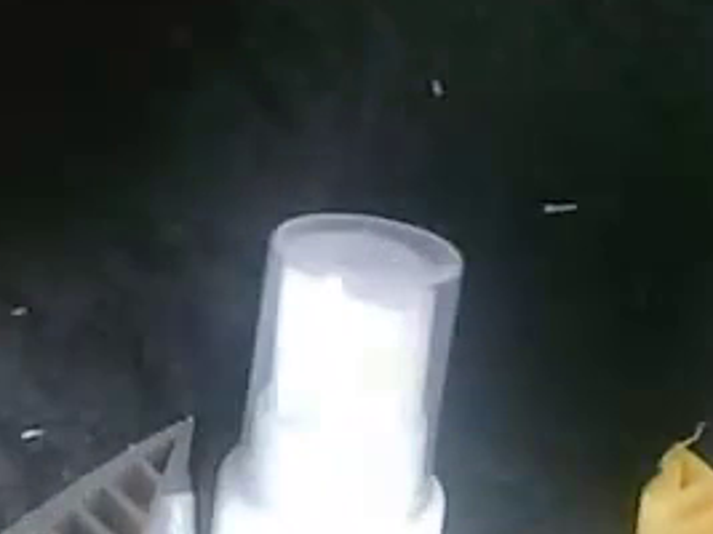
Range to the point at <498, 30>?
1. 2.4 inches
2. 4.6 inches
2
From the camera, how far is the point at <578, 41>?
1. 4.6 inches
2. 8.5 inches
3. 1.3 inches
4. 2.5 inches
1
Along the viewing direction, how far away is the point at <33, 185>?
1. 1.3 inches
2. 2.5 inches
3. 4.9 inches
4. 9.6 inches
3
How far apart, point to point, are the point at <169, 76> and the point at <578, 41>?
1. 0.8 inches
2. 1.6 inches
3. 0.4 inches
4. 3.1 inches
2
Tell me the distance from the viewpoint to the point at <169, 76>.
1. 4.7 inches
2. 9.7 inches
1
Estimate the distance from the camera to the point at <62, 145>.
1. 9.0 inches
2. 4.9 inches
2
